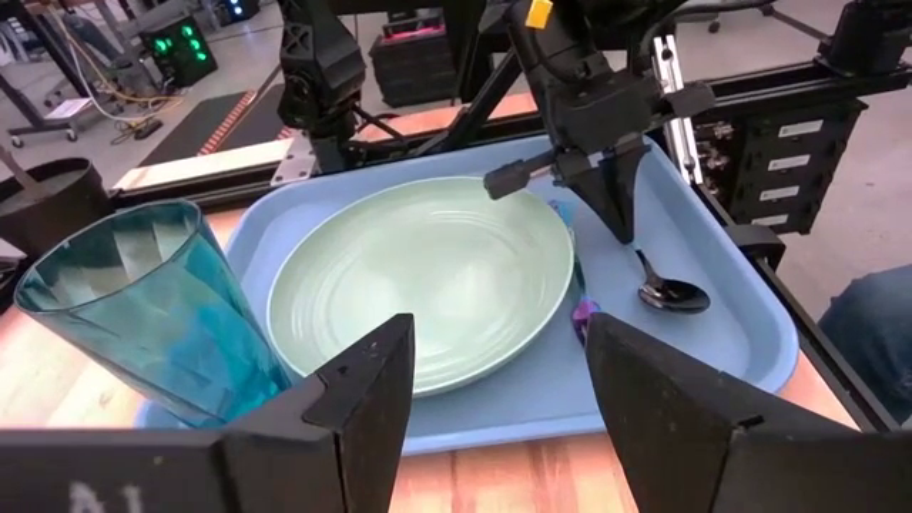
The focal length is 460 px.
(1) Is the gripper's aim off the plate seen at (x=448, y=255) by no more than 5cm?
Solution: No.
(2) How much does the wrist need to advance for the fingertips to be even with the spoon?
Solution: 20.2cm.
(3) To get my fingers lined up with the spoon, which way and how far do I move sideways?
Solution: Right by 14.3cm.
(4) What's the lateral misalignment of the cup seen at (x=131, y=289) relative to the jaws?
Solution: Left by 16.0cm.
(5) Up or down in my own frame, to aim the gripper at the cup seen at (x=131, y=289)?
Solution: Down.
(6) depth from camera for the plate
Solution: 41.7cm.
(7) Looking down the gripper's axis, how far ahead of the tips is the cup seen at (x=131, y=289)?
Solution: 9.5cm.
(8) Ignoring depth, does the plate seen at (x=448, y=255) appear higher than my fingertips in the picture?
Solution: Yes.
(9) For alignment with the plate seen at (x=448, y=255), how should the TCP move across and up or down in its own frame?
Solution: Left by 2.1cm, down by 8.2cm.
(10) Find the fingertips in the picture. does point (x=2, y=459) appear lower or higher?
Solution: Lower.
